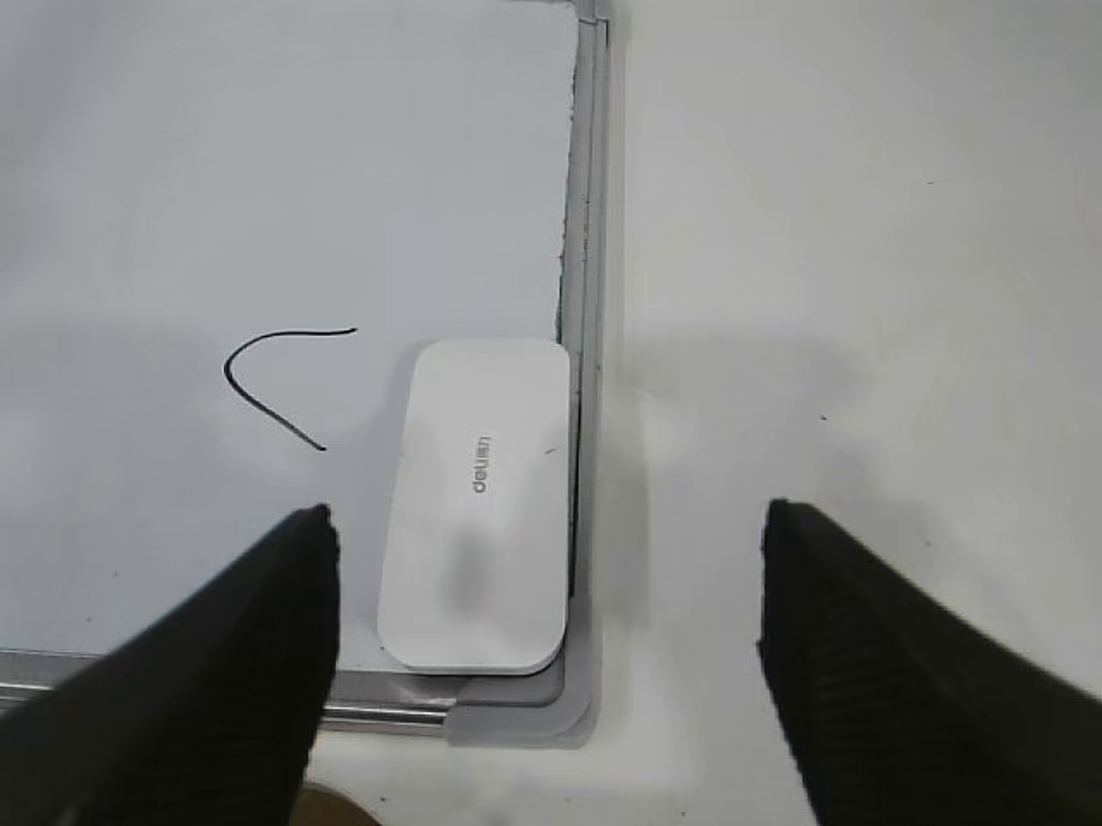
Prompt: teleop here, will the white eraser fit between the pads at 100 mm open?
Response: Yep

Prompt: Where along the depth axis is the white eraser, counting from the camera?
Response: Around 277 mm.

